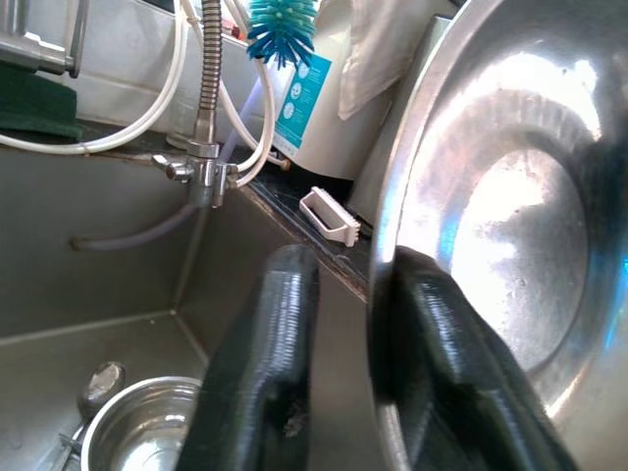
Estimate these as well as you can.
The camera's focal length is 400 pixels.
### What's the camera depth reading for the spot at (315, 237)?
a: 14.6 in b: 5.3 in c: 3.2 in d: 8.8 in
a

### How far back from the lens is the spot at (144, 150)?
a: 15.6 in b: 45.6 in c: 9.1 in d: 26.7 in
a

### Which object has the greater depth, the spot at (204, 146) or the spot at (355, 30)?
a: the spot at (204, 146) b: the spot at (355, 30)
b

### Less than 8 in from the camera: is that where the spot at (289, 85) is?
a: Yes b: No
b

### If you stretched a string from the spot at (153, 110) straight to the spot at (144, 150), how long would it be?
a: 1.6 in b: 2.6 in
a

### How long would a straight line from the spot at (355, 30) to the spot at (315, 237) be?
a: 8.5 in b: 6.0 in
a

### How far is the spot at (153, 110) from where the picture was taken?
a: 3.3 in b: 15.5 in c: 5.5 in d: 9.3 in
b

